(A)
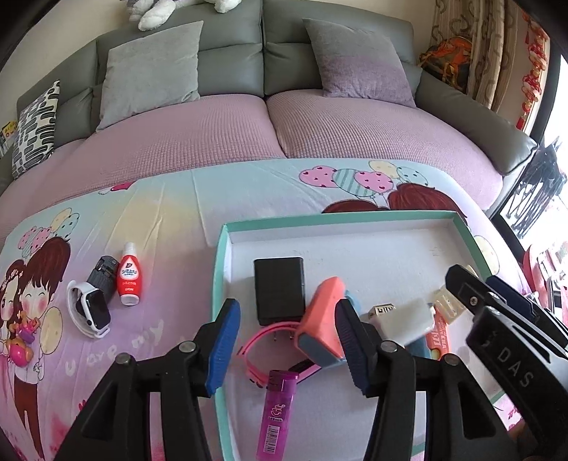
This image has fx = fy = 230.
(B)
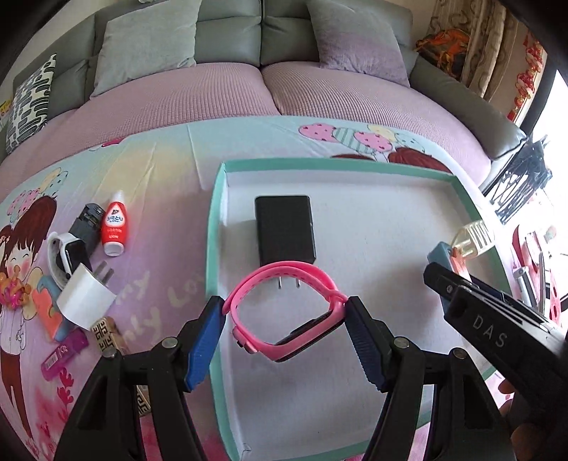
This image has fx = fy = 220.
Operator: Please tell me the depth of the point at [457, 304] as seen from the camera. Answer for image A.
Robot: 14.9cm
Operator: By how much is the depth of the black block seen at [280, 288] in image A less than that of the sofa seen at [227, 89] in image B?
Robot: 20.5cm
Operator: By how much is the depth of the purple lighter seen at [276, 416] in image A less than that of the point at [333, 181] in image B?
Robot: 9.8cm
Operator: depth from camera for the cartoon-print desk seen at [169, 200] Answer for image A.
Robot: 28.0cm
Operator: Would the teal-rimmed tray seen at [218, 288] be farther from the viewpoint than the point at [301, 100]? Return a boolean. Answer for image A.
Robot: false
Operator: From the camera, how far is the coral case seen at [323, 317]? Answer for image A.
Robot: 13.5cm
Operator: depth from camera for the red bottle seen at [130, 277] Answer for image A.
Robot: 18.7cm
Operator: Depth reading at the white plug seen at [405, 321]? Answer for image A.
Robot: 12.5cm
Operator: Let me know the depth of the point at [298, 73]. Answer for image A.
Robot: 70.7cm
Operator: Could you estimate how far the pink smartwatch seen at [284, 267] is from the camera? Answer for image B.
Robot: 11.9cm
